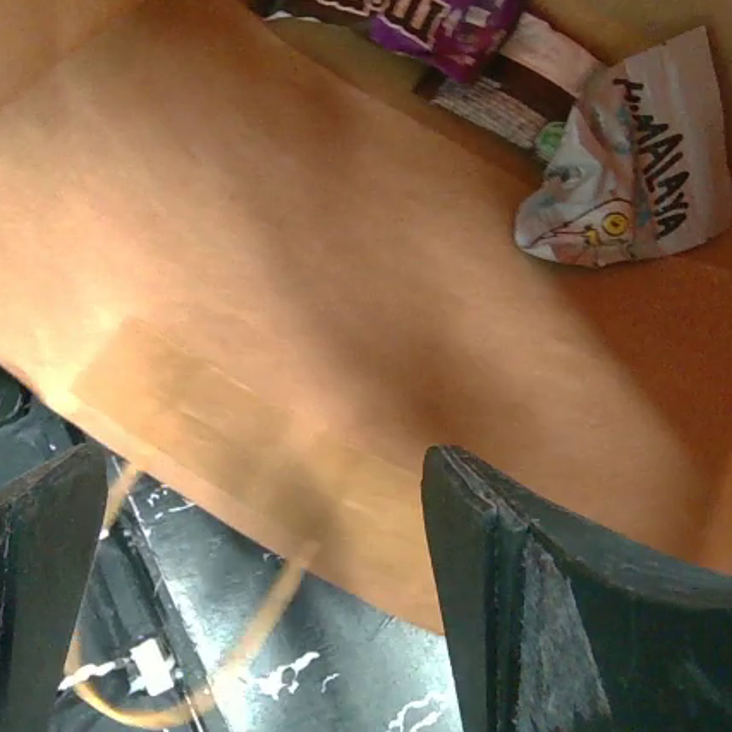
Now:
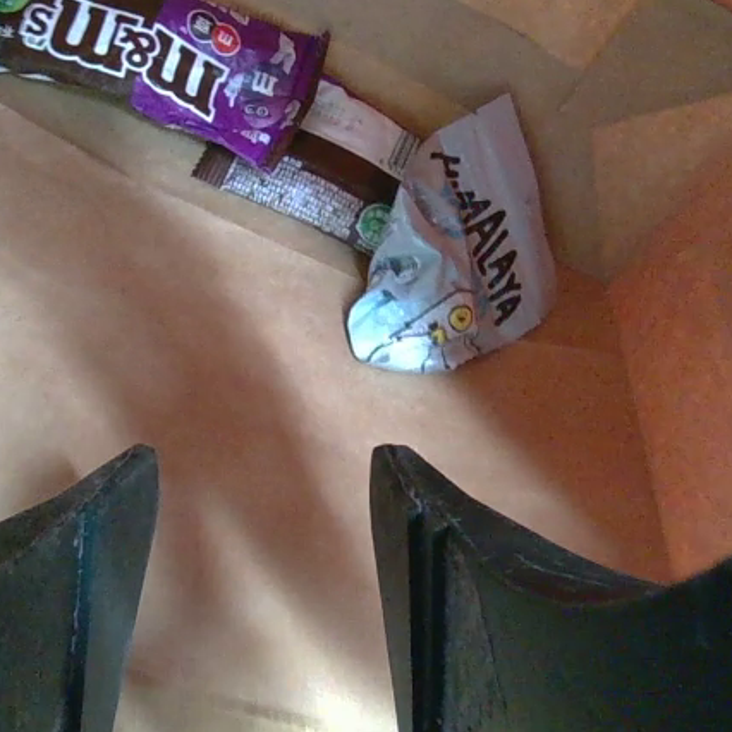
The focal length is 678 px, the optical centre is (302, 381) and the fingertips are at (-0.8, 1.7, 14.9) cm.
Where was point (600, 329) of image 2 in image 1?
out of view
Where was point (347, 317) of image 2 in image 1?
[516, 212]
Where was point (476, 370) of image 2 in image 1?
[624, 272]
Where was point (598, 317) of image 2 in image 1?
out of view
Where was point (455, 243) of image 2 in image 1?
[620, 158]
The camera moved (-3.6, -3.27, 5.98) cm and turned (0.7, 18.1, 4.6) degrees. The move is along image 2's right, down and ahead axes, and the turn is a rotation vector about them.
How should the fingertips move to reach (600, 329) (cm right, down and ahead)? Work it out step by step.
Same point in image 1: out of view, so can't triangulate
Depth ~ 29.9 cm
Right of the camera ~ 13.3 cm
Down from the camera ~ -2.3 cm
From the fingertips = (right, down, depth) - fingertips = (13.3, -2.3, 29.9) - (-0.8, 1.7, 14.9) = (14.1, -4.0, 15.0) cm
Between the fingers? no
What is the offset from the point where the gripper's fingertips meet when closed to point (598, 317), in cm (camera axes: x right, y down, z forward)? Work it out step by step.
Same point in image 1: out of view, so can't triangulate
Depth ~ 30.0 cm
Right of the camera = (x - centre x) * depth / focal length = (598 - 302) * 30.0 / 678 = 13.1 cm
Down from the camera = (y - centre y) * depth / focal length = (317 - 381) * 30.0 / 678 = -2.8 cm
From the fingertips = (right, down, depth) - fingertips = (13.1, -2.8, 30.0) - (-0.8, 1.7, 14.9) = (13.9, -4.5, 15.1) cm
Between the fingers? no
